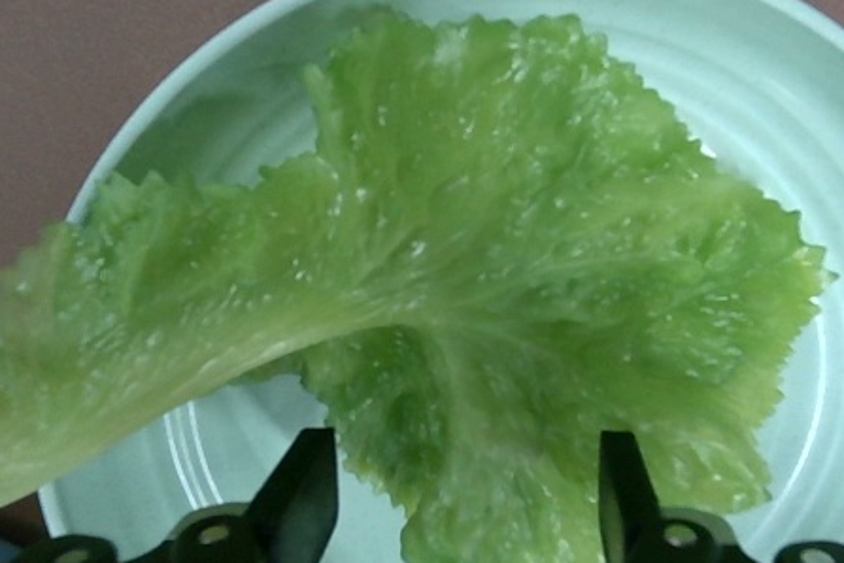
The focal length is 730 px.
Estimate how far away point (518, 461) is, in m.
0.145
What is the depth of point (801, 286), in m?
0.148
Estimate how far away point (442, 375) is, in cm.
14.2
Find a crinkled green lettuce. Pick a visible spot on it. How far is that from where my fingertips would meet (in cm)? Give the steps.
Where the fingertips would meet: pixel (466, 492), depth ~ 16.4 cm
Crinkled green lettuce: pixel (503, 265), depth ~ 13.4 cm
Ahead = object depth - fingertip depth = 13.4 - 16.4 = -3.0 cm
Right of the fingertips ~ 0.9 cm
Down from the fingertips ~ -5.3 cm
Straight-line distance = sqrt(ahead**2 + right**2 + down**2) = sqrt((-3.0)**2 + 0.9**2 + (-5.3)**2) = 6.2 cm
